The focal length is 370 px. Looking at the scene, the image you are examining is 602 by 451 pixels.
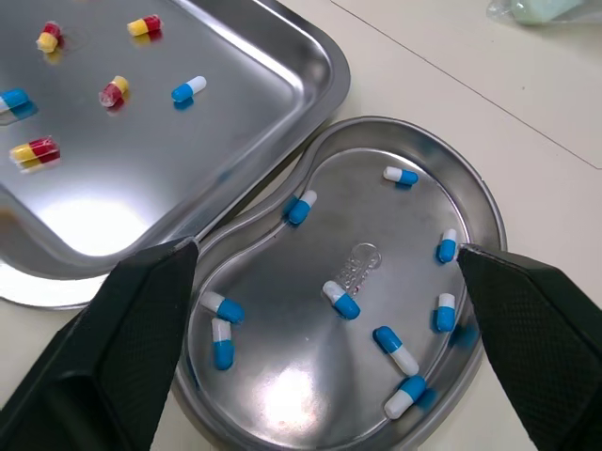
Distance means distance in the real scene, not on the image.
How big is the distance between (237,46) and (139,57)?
0.200 ft

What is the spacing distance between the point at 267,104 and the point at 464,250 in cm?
16.4

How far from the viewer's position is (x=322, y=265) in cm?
18.1

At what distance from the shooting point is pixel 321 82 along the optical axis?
0.219m

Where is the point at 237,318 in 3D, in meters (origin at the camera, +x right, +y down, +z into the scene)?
(-0.027, 0.038, 0.155)

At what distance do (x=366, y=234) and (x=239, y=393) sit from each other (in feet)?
0.324

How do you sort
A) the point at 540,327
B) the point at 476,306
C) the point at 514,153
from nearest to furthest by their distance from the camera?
the point at 540,327, the point at 476,306, the point at 514,153

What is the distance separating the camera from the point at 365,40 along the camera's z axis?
0.886ft

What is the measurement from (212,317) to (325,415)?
0.201ft

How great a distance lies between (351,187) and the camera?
0.666 feet

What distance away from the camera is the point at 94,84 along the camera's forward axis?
0.209m

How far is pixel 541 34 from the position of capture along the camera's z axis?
1.057 feet

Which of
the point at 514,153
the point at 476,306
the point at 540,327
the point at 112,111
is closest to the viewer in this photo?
the point at 540,327

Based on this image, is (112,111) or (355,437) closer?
(355,437)

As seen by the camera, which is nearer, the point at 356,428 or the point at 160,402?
the point at 160,402

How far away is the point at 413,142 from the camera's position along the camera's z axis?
20.7cm

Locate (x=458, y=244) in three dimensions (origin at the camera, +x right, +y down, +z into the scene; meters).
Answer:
(0.084, 0.009, 0.195)

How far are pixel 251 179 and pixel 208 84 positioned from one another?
9.0 centimetres

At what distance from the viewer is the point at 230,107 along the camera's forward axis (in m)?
0.220

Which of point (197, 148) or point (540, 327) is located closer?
point (540, 327)

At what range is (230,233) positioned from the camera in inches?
6.31

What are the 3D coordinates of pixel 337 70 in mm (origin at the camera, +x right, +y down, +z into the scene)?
(21, -93, 217)

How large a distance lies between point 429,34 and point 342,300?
0.789ft
